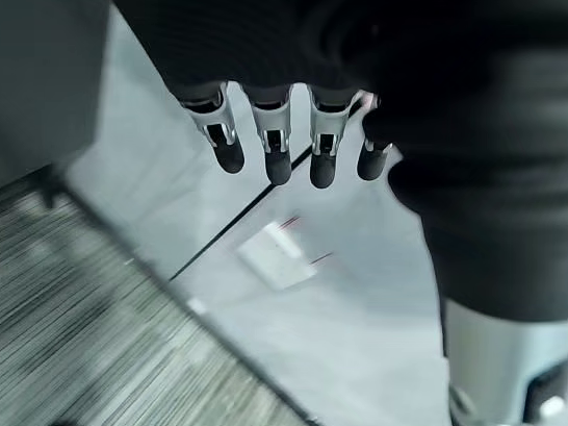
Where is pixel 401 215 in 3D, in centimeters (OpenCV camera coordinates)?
(9.7, 0.2, 26.3)

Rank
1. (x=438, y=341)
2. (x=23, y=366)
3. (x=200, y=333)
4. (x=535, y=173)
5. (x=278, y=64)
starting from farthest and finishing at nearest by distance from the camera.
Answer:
(x=200, y=333) > (x=23, y=366) > (x=438, y=341) > (x=278, y=64) > (x=535, y=173)

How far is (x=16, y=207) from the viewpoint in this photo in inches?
23.31

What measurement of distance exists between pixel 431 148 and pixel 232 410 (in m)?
0.726

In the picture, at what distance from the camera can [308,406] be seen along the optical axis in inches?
26.42

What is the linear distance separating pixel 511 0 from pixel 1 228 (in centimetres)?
72.3

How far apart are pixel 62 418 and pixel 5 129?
0.470 meters

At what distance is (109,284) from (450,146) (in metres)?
0.678

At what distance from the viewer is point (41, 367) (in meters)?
0.528

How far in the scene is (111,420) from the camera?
1.796 ft

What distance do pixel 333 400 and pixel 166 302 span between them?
367 mm

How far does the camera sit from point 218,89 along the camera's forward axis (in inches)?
4.69

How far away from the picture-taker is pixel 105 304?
0.603 m

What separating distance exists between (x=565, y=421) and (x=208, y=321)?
0.580 m

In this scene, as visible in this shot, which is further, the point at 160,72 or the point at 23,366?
the point at 23,366

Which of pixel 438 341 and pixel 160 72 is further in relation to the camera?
pixel 438 341

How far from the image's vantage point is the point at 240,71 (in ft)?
0.258

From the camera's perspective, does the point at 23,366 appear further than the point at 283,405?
No

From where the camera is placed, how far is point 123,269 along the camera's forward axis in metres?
0.638

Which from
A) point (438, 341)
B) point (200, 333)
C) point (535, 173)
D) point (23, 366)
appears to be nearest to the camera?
point (535, 173)

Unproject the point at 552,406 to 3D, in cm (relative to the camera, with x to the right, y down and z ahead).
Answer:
(5.5, 4.0, 6.1)

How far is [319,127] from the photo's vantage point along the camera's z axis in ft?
0.456

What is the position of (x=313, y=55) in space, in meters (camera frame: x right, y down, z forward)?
(0.006, -0.032, 0.067)
